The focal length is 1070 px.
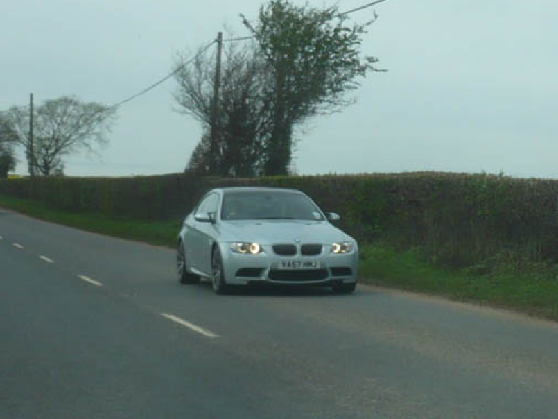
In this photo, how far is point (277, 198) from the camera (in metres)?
17.3

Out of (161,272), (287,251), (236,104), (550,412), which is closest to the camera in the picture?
(550,412)

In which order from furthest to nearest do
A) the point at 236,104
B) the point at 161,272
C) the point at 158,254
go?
the point at 236,104, the point at 158,254, the point at 161,272

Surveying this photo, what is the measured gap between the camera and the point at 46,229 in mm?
40070

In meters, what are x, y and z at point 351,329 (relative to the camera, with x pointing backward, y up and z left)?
(-11.41, -1.29, -0.78)

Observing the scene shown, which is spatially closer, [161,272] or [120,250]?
[161,272]

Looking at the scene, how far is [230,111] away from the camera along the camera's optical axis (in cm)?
4333

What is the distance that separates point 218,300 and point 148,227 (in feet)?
78.9

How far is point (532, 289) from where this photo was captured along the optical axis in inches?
597

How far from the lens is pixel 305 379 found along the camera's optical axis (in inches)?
327

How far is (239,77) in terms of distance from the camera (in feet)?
142

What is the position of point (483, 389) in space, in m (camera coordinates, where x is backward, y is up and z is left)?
(-7.88, -1.34, -1.52)

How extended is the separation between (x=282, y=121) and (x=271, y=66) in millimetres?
2279

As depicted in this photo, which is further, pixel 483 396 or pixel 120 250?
pixel 120 250

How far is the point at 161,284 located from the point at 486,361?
29.8 feet

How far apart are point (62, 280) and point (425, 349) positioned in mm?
8987

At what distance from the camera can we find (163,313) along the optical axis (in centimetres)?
1297

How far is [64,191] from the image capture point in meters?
60.1

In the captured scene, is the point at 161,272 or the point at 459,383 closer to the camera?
the point at 459,383

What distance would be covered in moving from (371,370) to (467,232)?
1080 centimetres

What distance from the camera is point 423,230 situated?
21.0 meters

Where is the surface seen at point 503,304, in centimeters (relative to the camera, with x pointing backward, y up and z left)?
(-1457, -130, -308)

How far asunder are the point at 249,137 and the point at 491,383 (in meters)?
35.6
